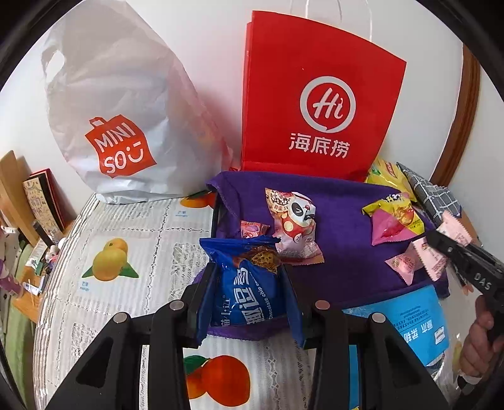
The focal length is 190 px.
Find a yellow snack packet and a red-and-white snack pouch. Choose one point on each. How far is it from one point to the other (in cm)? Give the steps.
Yellow snack packet: at (396, 222), depth ~ 22.4 cm
Red-and-white snack pouch: at (293, 211), depth ~ 19.5 cm
Gap in the image plane ~ 17.2 cm
Depth gap = 22.4 - 19.5 = 2.9 cm
Straight-line distance = sqrt(gap in the image plane**2 + depth gap**2) = sqrt(17.2**2 + 2.9**2) = 17.4 cm
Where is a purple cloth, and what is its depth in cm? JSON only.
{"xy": [354, 276], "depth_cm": 20.5}
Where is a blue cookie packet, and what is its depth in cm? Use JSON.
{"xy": [249, 295], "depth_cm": 9.5}
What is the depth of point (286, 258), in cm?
20.6
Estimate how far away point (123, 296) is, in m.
0.168
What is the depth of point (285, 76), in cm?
18.6
